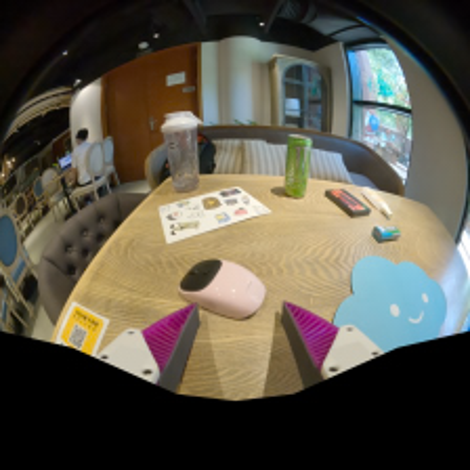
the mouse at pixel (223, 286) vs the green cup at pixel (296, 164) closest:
mouse
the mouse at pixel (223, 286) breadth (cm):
6.2
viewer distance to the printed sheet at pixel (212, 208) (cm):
39.6
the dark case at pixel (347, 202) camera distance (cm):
38.4
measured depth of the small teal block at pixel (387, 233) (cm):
27.7
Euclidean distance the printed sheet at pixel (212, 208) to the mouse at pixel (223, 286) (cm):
23.3
